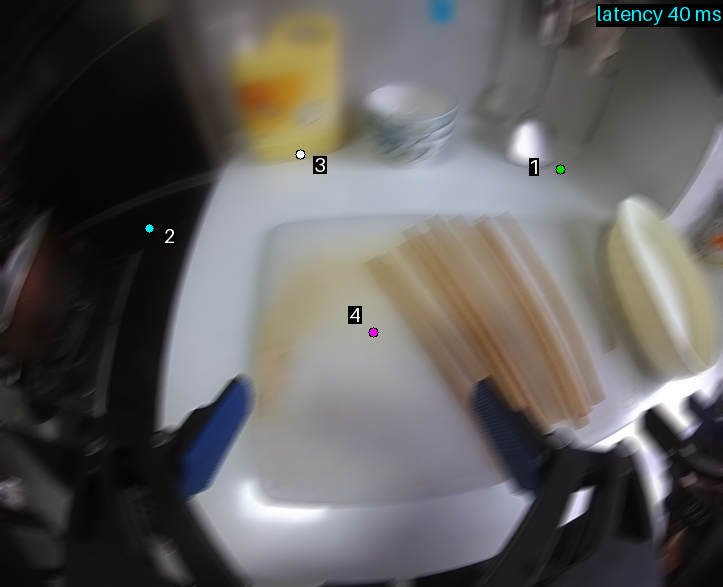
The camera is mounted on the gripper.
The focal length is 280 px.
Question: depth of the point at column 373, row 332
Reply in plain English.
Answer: Around 231 mm.

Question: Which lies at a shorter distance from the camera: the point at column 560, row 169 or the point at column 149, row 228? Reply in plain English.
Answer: It looks like the point at column 149, row 228 is nearer.

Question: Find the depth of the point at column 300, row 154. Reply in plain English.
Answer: Somewhere near 369 mm.

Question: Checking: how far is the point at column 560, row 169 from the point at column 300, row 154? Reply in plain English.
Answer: About 487 mm apart.

